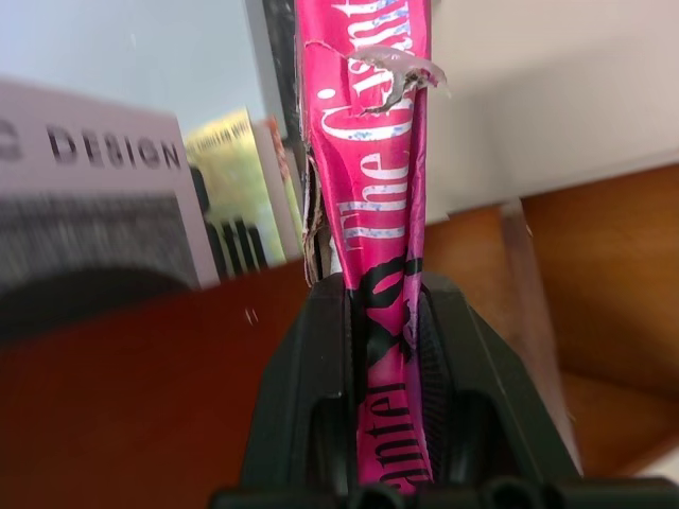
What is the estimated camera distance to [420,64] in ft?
0.278

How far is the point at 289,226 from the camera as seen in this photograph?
0.290m

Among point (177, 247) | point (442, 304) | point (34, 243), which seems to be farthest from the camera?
point (177, 247)

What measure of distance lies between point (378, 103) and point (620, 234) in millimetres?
283

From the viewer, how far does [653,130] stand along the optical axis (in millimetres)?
264

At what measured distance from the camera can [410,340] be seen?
83 millimetres

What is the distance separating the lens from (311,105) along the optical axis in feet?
0.299

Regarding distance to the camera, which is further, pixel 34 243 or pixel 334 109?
pixel 34 243

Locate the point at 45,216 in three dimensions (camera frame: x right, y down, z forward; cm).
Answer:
(-10.3, -1.4, 14.4)

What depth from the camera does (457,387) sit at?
64mm

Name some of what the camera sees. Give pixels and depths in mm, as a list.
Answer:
- pink book (371, 180): 83 mm

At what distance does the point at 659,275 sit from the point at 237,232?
28.7 cm

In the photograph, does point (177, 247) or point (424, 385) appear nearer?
point (424, 385)

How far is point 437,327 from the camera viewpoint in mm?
72

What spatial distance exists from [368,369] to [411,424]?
0.62 inches

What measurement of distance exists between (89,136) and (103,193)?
0.076 feet

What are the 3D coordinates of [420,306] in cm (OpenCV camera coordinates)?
(1.6, 1.0, 8.1)

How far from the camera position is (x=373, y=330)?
0.271 ft
